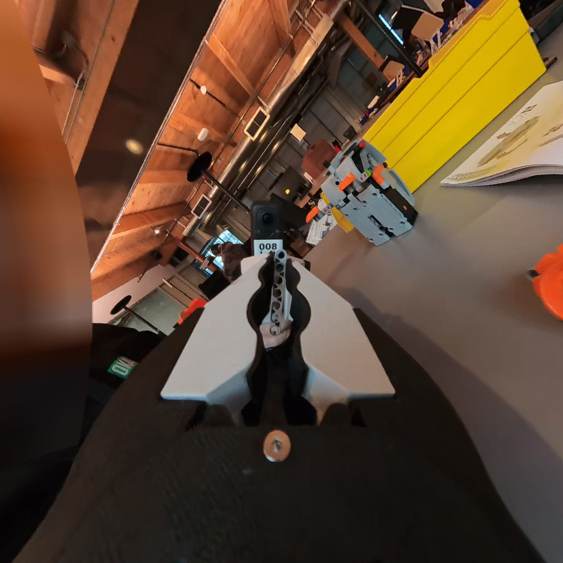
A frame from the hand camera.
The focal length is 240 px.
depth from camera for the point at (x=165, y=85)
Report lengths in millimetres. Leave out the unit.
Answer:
2371
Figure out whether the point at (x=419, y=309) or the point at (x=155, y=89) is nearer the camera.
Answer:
point at (x=419, y=309)
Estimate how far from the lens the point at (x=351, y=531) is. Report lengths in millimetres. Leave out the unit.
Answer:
40
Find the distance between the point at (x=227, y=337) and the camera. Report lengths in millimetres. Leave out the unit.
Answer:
82
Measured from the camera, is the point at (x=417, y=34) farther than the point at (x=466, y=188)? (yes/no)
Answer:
Yes
